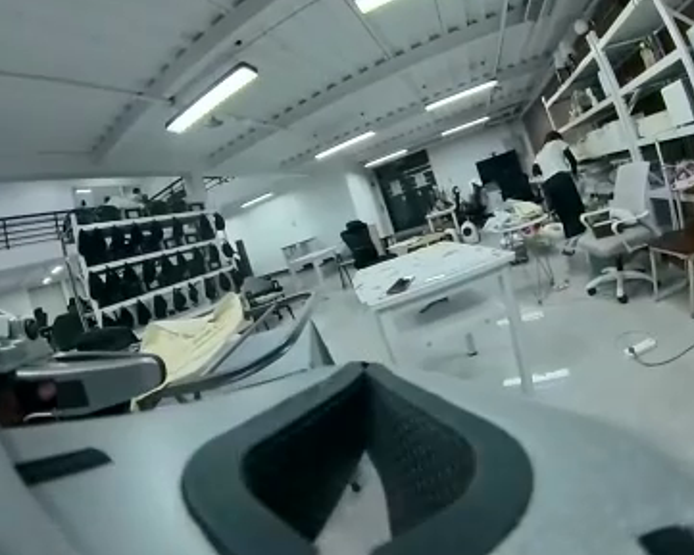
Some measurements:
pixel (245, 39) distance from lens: 6.3 ft
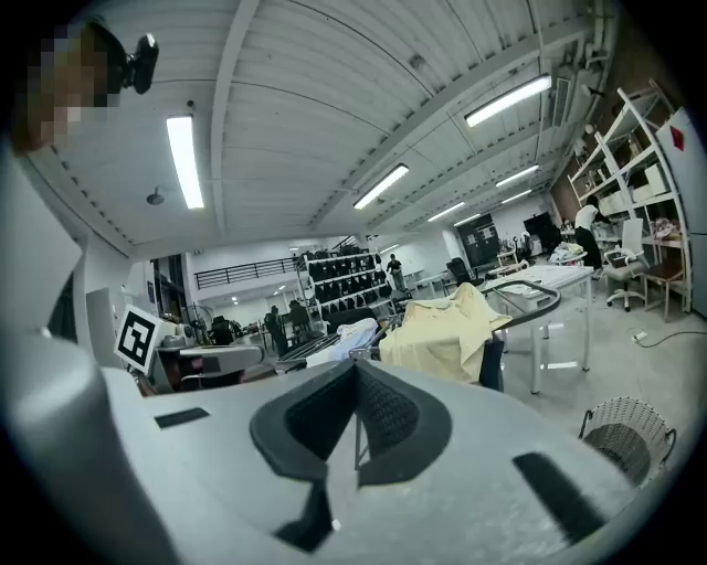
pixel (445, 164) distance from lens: 9.0 ft
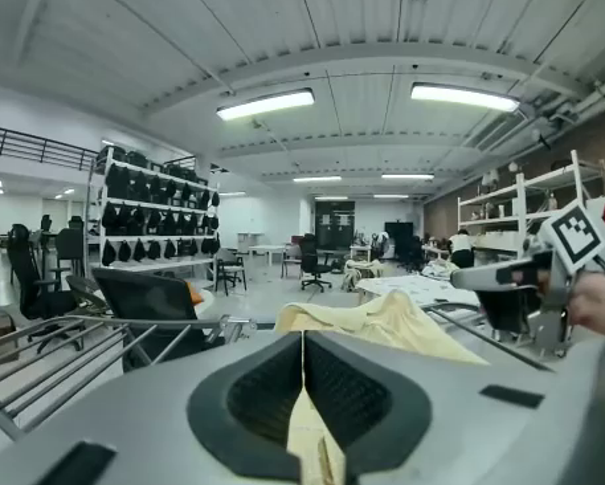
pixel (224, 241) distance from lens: 17.9 ft
